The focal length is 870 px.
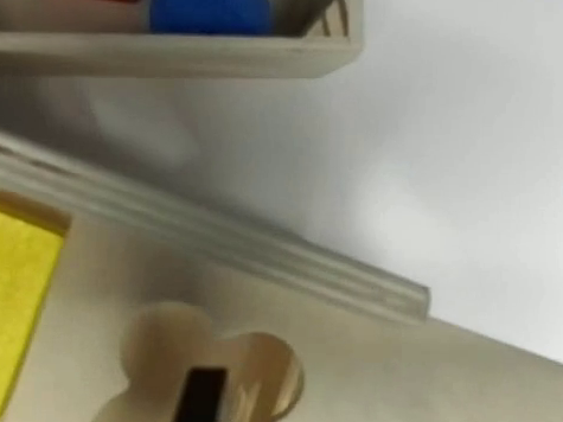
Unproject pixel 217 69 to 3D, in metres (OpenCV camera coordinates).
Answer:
(-0.020, -0.044, 0.281)

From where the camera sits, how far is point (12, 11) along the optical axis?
0.287 metres

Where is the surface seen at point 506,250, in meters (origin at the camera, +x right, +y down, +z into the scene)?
(0.083, 0.015, 0.321)

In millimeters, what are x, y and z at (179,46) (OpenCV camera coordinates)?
(-27, -44, 239)

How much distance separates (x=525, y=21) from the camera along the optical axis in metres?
0.316

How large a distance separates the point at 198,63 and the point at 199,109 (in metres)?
0.037

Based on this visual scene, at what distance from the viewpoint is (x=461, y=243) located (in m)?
0.318

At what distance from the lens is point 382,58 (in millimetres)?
309

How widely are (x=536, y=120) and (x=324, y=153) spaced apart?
79 millimetres

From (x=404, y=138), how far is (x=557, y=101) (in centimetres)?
5.8

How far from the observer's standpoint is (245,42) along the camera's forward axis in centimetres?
24.3

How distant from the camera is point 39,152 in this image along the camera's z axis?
16.6cm

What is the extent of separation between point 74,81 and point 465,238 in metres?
0.147

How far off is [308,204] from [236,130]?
0.036 metres

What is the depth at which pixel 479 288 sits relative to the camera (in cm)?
32.0

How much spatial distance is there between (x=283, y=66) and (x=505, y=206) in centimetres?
10.1

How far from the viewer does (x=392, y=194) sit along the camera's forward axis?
31.3 cm

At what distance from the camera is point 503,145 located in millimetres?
318
